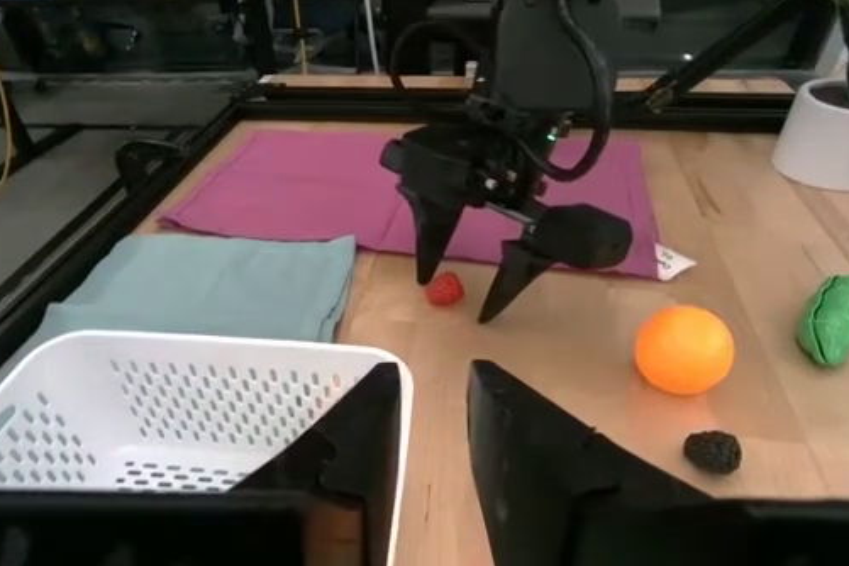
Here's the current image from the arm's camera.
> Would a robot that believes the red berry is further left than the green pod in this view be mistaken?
No.
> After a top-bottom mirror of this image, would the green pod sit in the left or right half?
Right.
